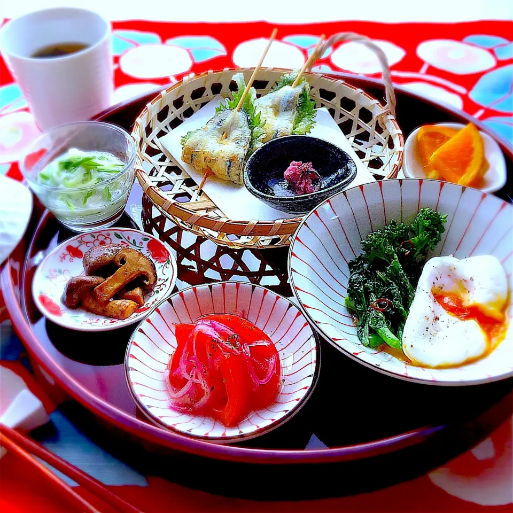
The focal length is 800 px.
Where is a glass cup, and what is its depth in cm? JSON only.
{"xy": [83, 197], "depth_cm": 53.1}
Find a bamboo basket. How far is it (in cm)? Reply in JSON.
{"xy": [211, 84], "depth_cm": 62.8}
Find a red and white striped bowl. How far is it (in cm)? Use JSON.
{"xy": [234, 302], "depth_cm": 49.5}
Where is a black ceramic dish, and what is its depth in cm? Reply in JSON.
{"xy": [281, 158], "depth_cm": 56.8}
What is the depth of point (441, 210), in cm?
50.8
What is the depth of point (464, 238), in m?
0.507
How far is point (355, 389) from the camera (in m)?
0.467
